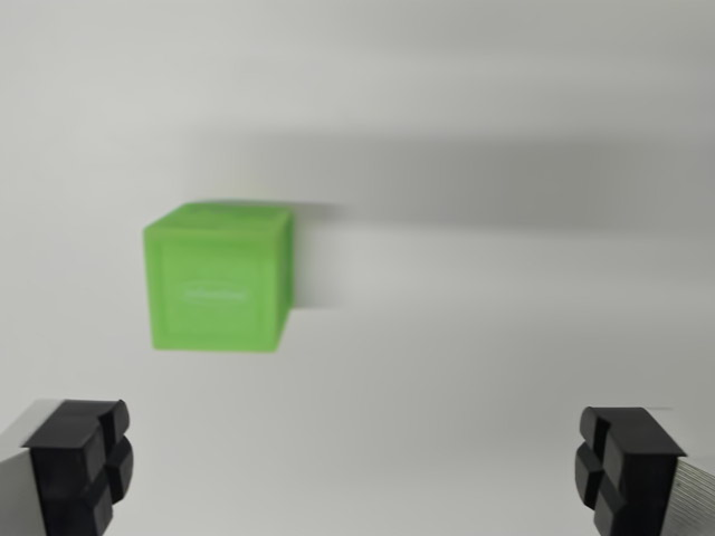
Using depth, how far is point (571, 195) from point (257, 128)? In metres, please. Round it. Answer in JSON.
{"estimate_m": 0.15}
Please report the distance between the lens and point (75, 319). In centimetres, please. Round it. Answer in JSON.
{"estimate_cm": 30}
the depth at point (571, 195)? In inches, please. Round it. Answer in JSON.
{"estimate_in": 11}
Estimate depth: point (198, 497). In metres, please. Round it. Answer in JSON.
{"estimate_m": 0.33}
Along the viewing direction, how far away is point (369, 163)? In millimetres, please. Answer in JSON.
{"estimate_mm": 271}
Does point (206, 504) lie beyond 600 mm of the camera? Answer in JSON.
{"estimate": false}
